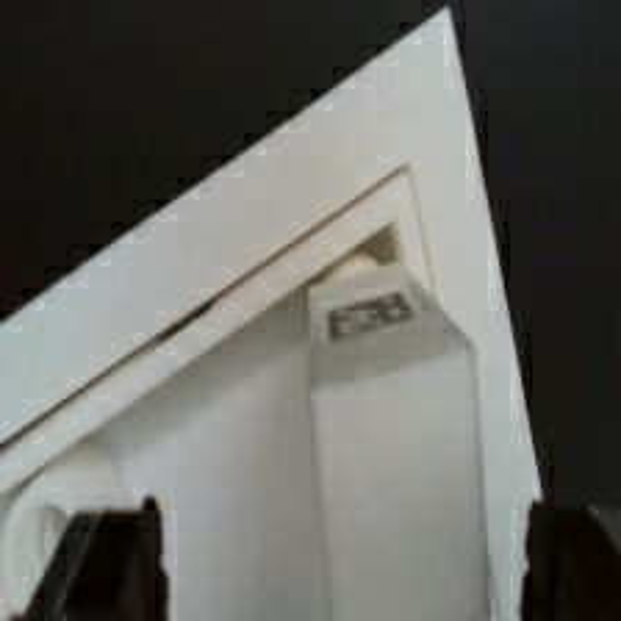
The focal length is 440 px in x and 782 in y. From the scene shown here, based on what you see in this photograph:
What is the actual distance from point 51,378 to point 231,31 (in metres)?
0.09

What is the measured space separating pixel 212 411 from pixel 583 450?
0.480ft

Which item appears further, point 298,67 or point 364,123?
point 298,67

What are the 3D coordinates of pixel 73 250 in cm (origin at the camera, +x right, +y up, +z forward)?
(-9.1, 1.2, 16.5)

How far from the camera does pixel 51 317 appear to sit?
139 mm

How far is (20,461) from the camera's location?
0.15 meters

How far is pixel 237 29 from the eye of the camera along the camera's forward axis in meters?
0.16

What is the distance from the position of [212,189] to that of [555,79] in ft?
0.41

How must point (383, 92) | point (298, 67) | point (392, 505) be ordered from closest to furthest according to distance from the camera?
point (392, 505) → point (383, 92) → point (298, 67)

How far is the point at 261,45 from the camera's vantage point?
0.16m

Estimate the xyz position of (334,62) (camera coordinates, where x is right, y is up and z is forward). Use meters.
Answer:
(0.007, 0.050, 0.159)

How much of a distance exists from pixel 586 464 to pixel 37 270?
217mm

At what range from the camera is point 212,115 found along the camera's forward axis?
0.528 ft

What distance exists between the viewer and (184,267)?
0.452ft

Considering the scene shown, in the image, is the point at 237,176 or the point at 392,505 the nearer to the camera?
the point at 392,505

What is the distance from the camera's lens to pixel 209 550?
174 millimetres

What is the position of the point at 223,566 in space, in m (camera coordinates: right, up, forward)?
(-0.037, -0.059, 0.175)

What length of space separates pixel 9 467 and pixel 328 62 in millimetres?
136

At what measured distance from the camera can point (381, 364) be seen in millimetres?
80

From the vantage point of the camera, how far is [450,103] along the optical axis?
0.438ft

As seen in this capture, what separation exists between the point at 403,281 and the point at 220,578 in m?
0.10

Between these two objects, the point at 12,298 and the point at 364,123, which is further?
the point at 12,298

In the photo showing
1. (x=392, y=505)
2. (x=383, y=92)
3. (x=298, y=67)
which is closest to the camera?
(x=392, y=505)
